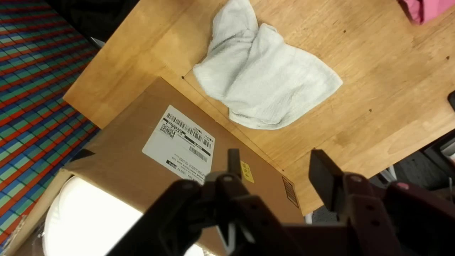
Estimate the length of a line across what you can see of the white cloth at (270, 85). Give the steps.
Actual size ≈ 23.3 cm
Edges: (212, 37), (304, 113)
Size in pixels = √((304 − 212)² + (113 − 37)²) = 119 px
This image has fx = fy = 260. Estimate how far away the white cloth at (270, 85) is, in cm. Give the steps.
Distance from the camera = focal length × actual size / size in pixels = 260 × 23.3 / 119 = 50.9 cm
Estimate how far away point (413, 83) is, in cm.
49.7
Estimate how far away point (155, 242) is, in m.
0.09
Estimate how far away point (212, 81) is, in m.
0.48
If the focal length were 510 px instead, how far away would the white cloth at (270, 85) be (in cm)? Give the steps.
Distance from the camera = focal length × actual size / size in pixels = 510 × 23.3 / 119 = 99.9 cm
